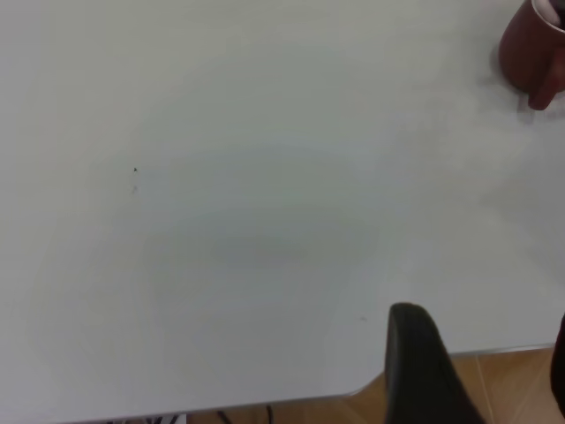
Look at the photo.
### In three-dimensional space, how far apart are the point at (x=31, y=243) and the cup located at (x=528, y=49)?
Best guess: 511 mm.

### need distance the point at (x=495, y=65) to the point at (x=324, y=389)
Looks like 398 mm.

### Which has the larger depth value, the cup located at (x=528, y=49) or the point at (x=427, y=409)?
The cup located at (x=528, y=49) is further.

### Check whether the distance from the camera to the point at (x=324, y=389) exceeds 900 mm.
no

